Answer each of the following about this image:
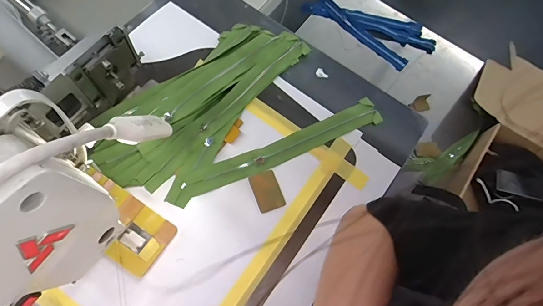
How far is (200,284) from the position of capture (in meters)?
0.43

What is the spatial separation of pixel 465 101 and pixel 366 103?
0.43 m

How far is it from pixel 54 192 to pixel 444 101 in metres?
0.86

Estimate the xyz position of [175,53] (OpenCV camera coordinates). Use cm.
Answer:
(-14.4, -14.9, 52.1)

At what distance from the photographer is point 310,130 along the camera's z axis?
0.50 metres

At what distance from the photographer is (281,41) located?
53.1 cm

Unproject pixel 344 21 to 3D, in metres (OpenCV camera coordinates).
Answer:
(0.189, -0.338, 0.900)

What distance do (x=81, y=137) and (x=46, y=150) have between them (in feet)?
0.08

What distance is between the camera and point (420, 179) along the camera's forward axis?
2.504ft

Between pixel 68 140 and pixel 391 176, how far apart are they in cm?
40.2

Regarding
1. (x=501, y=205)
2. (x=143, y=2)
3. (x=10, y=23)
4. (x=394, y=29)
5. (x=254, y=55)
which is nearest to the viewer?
(x=10, y=23)

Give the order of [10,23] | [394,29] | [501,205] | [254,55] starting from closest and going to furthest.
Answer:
[10,23]
[254,55]
[501,205]
[394,29]

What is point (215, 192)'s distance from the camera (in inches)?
17.86

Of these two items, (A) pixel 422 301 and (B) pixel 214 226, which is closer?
(B) pixel 214 226

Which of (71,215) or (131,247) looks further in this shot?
(131,247)

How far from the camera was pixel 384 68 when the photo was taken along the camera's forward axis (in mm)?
885

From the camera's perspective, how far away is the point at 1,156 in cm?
19.6

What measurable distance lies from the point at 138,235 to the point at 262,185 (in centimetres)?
16.5

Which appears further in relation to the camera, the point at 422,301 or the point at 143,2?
the point at 422,301

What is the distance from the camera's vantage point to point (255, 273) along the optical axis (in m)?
0.43

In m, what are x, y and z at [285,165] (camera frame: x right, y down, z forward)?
(0.020, 0.017, 0.479)

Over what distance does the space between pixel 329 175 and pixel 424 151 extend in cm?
39.9

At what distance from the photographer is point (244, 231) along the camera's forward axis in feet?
1.47
